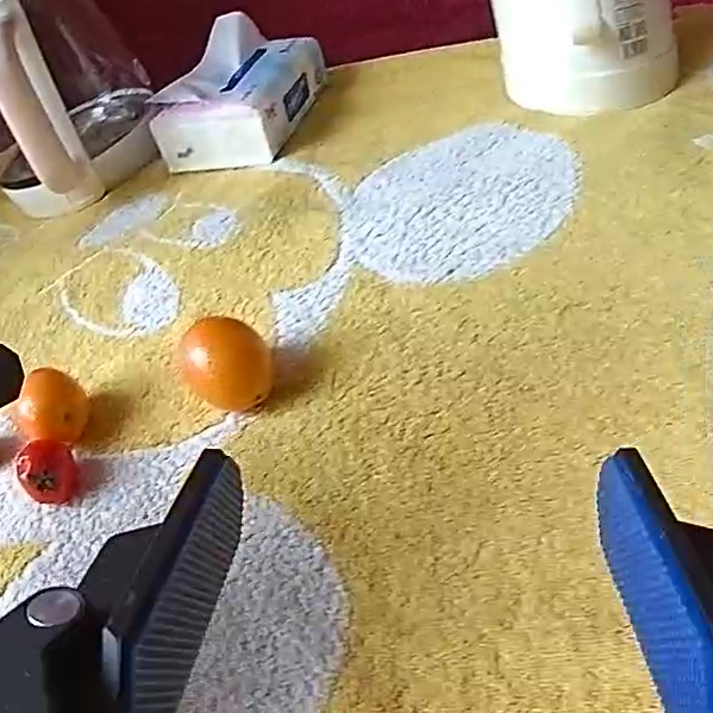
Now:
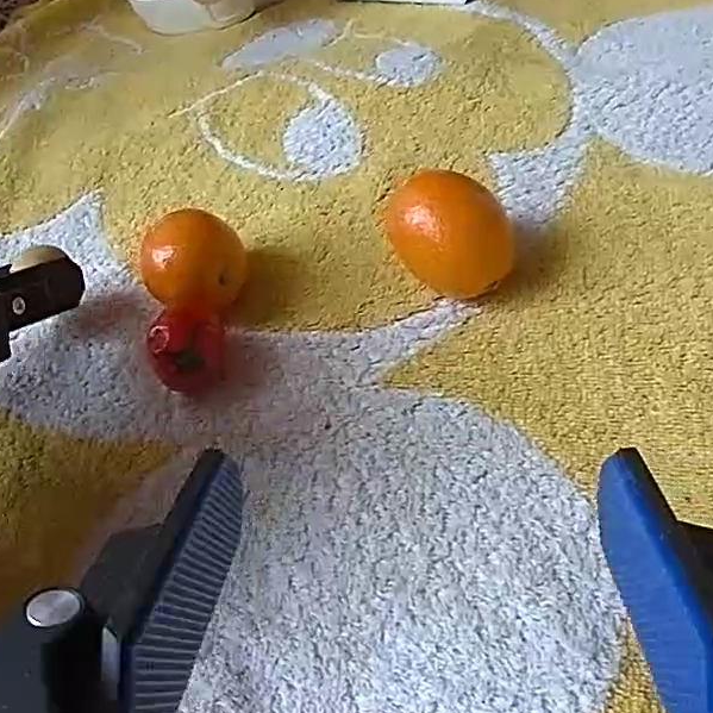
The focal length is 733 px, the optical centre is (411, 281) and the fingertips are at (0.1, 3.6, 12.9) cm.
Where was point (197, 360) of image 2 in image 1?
[54, 480]
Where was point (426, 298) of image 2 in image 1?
[216, 414]
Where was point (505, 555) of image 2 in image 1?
[262, 591]
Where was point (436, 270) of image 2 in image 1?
[213, 394]
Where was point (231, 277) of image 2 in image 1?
[76, 417]
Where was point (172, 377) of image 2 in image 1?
[37, 495]
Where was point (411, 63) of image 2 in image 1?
[218, 226]
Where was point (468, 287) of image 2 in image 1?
[241, 403]
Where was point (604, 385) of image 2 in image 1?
[340, 460]
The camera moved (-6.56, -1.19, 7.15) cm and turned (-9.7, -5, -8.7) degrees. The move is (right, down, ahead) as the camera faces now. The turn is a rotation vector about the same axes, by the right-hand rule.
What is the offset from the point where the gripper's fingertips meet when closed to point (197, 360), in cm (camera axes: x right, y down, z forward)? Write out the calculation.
In image 1: (54, 480)
Lens distortion: too large to triangulate
Estimated depth ~ 21.9 cm
Right of the camera ~ -6.6 cm
Down from the camera ~ 2.5 cm
From the fingertips = (right, down, depth) - fingertips = (-6.6, 2.5, 21.9) - (0.1, 3.6, 12.9) = (-6.7, -1.1, 9.0) cm
Between the fingers? no
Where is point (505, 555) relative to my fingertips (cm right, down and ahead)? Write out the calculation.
In image 1: (262, 591)
Lens distortion: too large to triangulate
Estimated depth ~ 17.5 cm
Right of the camera ~ 2.4 cm
Down from the camera ~ 6.9 cm
From the fingertips = (right, down, depth) - fingertips = (2.4, 6.9, 17.5) - (0.1, 3.6, 12.9) = (2.3, 3.3, 4.6) cm
Between the fingers? no
